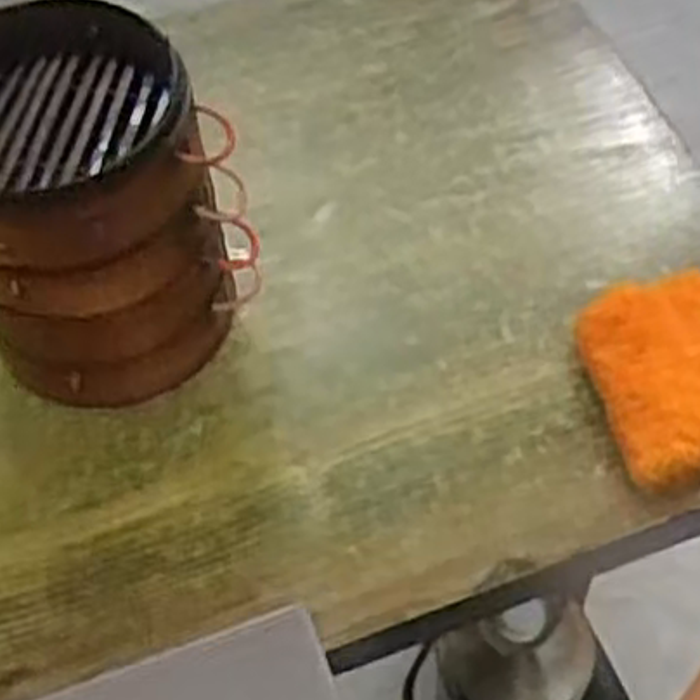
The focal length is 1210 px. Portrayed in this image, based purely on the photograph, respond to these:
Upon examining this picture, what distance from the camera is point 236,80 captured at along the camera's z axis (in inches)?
41.90

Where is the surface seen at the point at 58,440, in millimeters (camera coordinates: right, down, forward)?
(-195, 61, 820)

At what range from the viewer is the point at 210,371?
0.857m

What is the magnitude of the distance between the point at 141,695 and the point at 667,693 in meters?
1.018

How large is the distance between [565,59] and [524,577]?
492 mm

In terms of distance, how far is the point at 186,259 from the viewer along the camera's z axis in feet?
2.579

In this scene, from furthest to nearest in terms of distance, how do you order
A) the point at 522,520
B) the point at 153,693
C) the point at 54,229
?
the point at 522,520
the point at 54,229
the point at 153,693

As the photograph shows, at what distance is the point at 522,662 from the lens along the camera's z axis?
1104 mm

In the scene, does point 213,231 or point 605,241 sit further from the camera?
point 605,241

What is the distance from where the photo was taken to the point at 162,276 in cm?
77.8

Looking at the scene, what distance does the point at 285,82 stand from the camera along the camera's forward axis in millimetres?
1047

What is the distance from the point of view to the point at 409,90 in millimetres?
1044

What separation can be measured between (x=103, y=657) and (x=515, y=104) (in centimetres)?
56.2

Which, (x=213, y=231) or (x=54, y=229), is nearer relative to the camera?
(x=54, y=229)

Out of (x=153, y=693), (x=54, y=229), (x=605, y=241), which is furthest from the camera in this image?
(x=605, y=241)

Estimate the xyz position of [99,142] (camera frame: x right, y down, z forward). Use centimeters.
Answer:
(-15.1, -12.5, 74.3)

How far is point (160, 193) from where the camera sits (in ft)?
2.312

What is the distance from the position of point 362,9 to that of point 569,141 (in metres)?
0.228

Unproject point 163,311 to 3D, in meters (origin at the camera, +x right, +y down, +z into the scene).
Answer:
(-0.122, -0.026, 0.803)

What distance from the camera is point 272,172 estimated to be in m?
0.954

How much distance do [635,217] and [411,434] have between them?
261mm

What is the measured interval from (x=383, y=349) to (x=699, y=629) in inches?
32.50

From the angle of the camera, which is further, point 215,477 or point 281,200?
point 281,200
